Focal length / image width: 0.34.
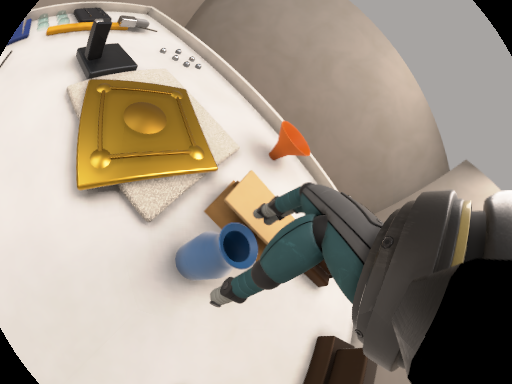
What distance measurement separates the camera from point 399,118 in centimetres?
134.8

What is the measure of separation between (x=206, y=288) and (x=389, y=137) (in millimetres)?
2187

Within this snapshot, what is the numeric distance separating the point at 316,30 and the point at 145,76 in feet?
6.35

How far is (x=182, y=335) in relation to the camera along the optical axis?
0.14 meters

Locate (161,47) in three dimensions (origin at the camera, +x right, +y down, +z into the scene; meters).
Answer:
(-0.310, -0.475, 0.373)

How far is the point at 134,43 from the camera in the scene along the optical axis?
294 millimetres

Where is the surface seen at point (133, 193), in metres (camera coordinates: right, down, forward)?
(-0.150, 0.002, 0.177)

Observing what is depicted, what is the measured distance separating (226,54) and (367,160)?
215.3 cm

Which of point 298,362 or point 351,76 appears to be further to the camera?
point 351,76

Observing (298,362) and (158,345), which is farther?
(298,362)

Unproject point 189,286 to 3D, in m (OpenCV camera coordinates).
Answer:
(-0.084, 0.119, 0.187)

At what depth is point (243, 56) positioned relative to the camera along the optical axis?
1.63 meters

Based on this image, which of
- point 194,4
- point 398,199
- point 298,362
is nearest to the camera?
point 298,362

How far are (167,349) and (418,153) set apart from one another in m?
2.51

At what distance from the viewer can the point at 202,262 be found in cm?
14.8

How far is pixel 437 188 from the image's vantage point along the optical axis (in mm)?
1191

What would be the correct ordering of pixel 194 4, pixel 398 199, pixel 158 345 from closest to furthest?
pixel 158 345 → pixel 194 4 → pixel 398 199

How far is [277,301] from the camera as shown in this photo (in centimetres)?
26.4

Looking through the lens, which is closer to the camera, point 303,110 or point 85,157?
point 85,157

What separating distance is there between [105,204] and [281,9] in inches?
90.87

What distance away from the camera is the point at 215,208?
0.859ft

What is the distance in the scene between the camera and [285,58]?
1505 mm

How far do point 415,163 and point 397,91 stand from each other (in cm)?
89.5
